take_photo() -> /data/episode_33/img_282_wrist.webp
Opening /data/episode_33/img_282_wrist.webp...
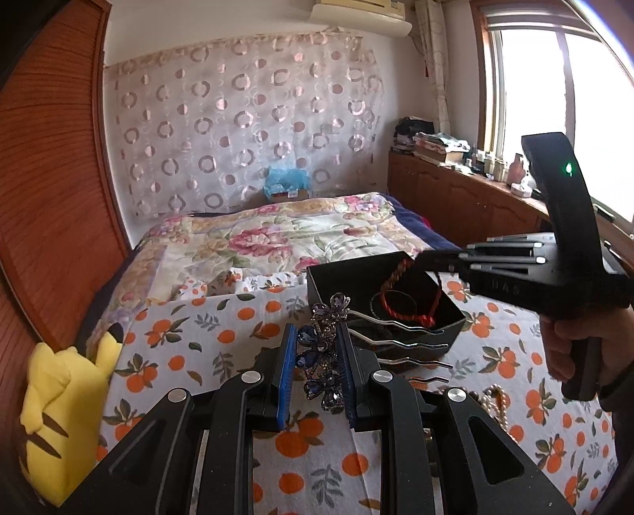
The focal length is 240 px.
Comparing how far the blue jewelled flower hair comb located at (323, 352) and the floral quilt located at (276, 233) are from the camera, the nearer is the blue jewelled flower hair comb.
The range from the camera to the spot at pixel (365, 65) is 1.5 m.
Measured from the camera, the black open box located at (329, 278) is 0.3 m away.
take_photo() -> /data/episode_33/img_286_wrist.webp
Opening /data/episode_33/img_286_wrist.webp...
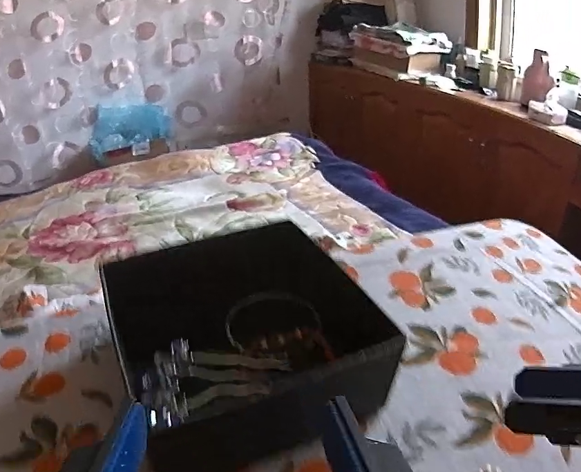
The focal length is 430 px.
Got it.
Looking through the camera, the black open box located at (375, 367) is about 0.2 m away.
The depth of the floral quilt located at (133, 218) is 1.0 m.
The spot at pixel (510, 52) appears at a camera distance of 1.7 m.
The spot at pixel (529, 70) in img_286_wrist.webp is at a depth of 1.3 m.
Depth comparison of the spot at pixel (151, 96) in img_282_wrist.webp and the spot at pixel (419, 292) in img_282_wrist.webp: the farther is the spot at pixel (151, 96) in img_282_wrist.webp.
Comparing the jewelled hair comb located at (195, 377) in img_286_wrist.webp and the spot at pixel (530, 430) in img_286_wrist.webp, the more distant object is the jewelled hair comb located at (195, 377) in img_286_wrist.webp.
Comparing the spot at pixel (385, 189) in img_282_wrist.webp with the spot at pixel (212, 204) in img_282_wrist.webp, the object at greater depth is the spot at pixel (385, 189) in img_282_wrist.webp.
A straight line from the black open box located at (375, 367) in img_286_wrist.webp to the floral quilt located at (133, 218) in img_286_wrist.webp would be 1.0 m long.
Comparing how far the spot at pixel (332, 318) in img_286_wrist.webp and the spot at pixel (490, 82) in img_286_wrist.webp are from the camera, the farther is the spot at pixel (490, 82) in img_286_wrist.webp.
